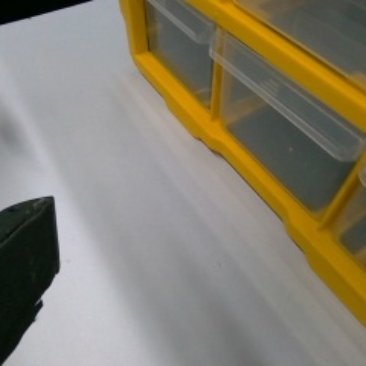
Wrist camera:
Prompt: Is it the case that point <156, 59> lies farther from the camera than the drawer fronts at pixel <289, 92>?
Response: yes

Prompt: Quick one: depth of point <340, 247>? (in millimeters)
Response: Its depth is about 207 mm.

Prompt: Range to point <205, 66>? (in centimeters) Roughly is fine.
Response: 25 cm.

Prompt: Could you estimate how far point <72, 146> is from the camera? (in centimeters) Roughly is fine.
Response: I'd estimate 30 cm.

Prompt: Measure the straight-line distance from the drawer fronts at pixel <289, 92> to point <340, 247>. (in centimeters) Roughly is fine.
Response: 10 cm or so.

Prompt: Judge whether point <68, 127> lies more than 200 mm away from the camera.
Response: yes

